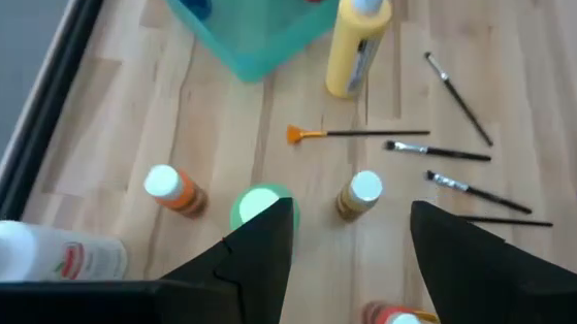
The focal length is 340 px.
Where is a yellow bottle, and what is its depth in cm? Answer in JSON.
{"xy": [364, 6], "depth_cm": 28.9}
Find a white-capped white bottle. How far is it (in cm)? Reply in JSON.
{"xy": [38, 253], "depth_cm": 22.0}
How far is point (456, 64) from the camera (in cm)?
46.1
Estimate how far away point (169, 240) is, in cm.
35.4
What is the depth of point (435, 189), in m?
0.399
